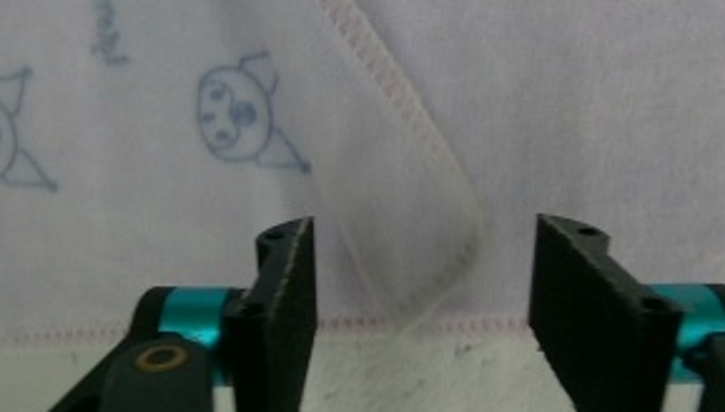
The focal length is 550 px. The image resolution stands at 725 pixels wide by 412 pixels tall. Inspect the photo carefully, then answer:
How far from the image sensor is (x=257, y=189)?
5.06 inches

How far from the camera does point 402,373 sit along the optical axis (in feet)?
0.43

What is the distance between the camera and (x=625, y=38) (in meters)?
0.12

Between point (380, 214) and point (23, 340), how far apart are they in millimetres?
94

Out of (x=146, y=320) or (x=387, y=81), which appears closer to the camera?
(x=146, y=320)

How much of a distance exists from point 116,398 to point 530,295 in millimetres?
92

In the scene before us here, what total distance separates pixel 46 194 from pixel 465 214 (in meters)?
0.10

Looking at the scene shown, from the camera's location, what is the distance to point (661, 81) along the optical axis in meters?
0.12

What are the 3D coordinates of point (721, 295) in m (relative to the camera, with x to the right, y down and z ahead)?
(0.054, 0.013, 0.080)

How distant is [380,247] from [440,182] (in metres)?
0.02

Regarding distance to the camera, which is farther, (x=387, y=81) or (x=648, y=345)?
(x=387, y=81)

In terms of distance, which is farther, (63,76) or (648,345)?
(63,76)

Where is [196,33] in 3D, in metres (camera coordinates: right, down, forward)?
(-0.037, -0.039, 0.126)

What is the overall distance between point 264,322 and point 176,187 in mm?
69

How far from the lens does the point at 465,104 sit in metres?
0.12

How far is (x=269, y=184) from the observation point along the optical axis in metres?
0.13

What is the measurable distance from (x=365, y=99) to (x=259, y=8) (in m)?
0.03

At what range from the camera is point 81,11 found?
0.13 m

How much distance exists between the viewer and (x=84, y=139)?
0.423ft

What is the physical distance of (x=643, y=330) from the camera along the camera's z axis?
0.230 feet

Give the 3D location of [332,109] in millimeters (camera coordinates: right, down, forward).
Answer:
(-6, -18, 105)
